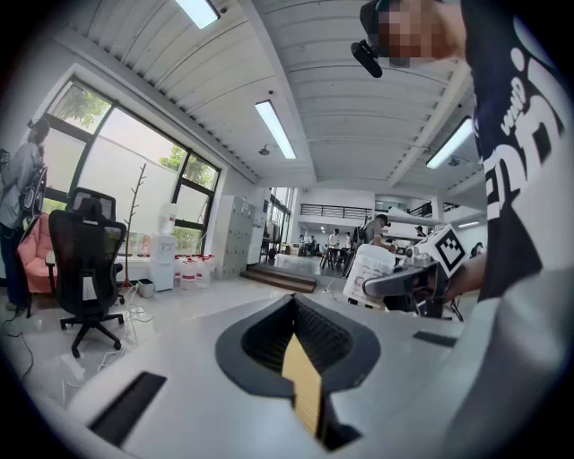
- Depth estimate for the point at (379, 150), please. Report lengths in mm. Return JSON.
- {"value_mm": 2091}
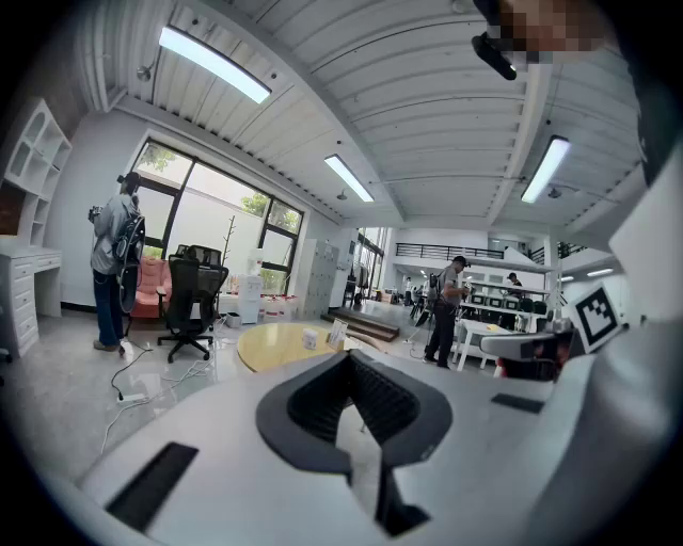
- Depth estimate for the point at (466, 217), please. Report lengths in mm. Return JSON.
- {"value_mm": 3058}
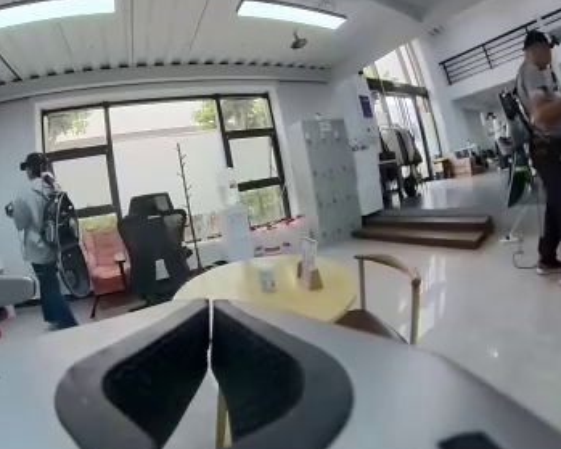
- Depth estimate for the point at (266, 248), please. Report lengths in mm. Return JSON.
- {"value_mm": 3258}
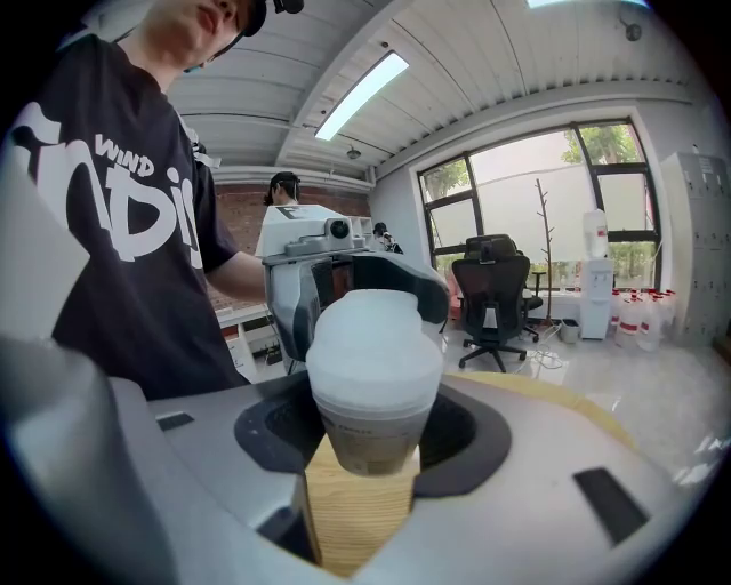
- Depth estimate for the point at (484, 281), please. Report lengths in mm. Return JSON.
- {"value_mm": 1070}
